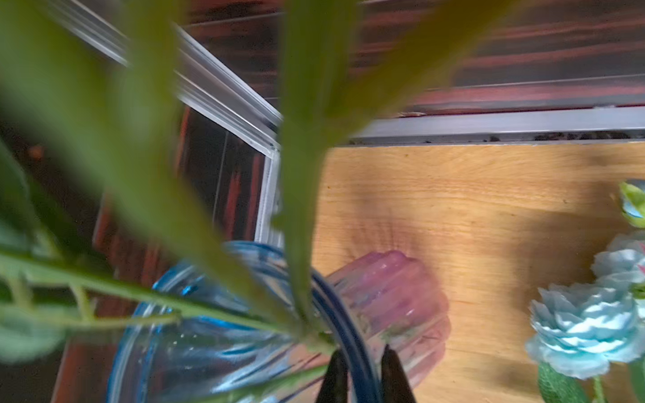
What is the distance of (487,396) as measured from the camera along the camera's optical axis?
24.0cm

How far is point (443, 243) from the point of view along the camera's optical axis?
27.6cm

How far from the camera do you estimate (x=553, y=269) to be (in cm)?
23.5

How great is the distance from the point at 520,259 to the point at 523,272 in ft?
0.04

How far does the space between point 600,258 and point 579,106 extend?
0.13 m

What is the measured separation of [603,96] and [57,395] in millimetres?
482

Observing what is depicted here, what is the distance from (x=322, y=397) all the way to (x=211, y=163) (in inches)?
12.10

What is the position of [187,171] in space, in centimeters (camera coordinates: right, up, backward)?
(-13.4, 2.9, -32.2)

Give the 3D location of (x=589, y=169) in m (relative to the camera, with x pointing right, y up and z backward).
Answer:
(0.233, 0.026, -0.235)

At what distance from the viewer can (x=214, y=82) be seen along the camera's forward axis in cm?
28.8

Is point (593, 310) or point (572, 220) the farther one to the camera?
point (572, 220)

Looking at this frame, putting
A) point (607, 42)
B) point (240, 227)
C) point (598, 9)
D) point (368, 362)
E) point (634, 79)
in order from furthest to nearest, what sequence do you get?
point (240, 227), point (634, 79), point (607, 42), point (598, 9), point (368, 362)

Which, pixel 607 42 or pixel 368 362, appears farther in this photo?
pixel 607 42

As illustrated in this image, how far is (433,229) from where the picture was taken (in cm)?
28.2

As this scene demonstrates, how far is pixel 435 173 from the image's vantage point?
291mm

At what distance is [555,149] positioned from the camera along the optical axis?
249mm

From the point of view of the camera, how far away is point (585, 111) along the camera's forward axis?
0.797 ft

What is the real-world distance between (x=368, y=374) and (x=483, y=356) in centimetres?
21.9

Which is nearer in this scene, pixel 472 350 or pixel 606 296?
pixel 606 296

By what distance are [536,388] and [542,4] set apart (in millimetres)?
261

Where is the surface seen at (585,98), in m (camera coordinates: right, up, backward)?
(0.231, 0.085, -0.235)

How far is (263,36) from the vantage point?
0.761 feet

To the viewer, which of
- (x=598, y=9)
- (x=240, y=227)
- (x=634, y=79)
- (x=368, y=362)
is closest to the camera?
(x=368, y=362)
